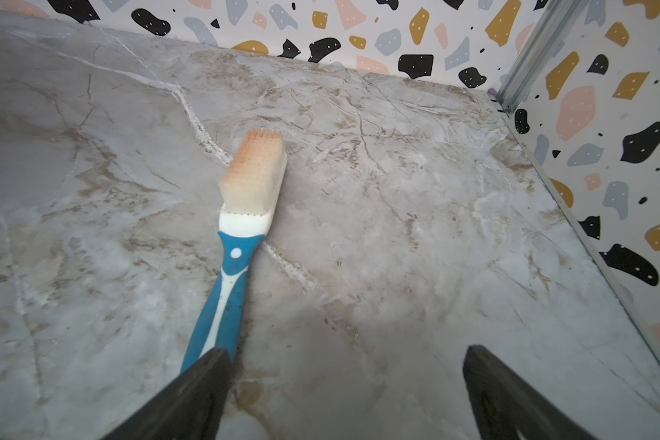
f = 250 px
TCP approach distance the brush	0.093 meters
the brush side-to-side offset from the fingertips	0.065 meters to the left
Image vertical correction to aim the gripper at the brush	up
